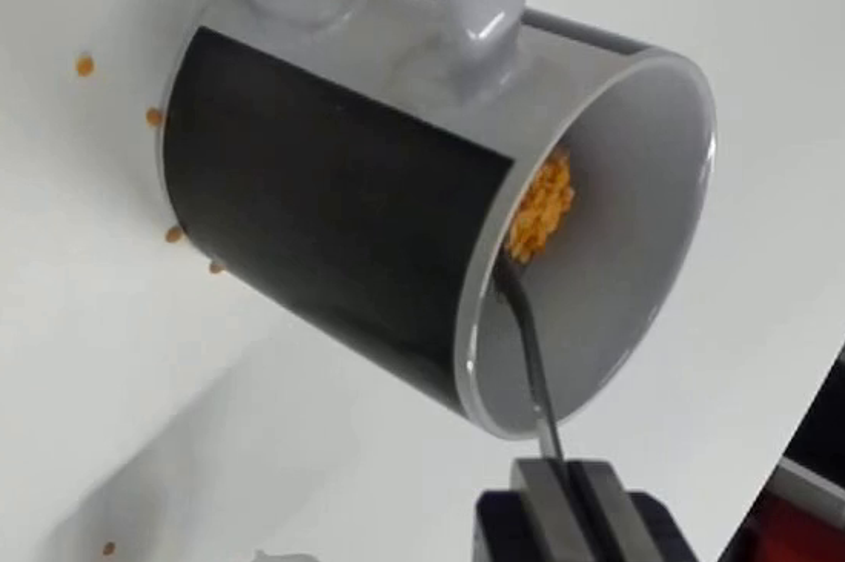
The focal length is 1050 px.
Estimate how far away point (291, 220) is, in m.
0.227
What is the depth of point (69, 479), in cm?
28.1
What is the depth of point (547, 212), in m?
0.254
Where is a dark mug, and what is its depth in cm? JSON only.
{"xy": [383, 92], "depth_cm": 20.7}
